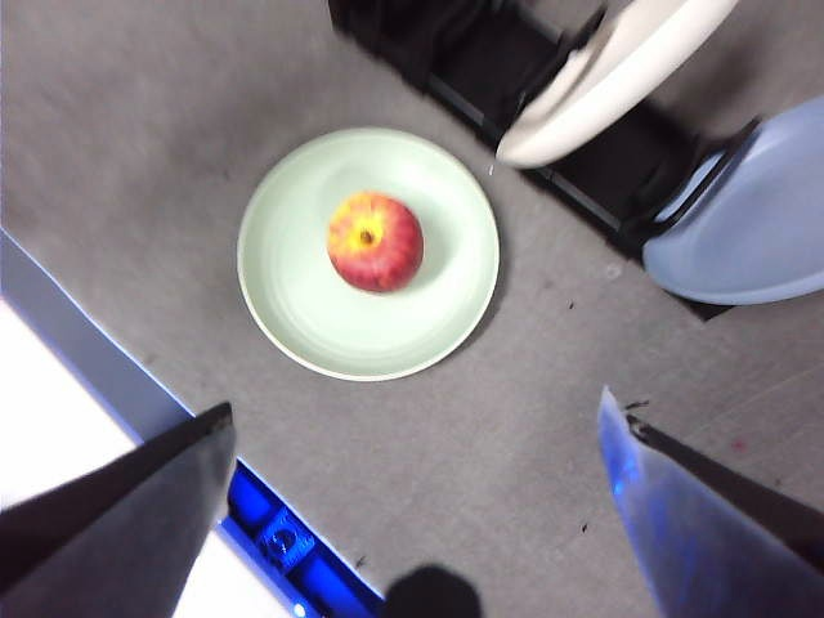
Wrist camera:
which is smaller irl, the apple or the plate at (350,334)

the apple

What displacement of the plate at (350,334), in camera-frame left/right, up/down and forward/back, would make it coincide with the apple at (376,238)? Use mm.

right by 24 mm / up by 68 mm / back by 49 mm

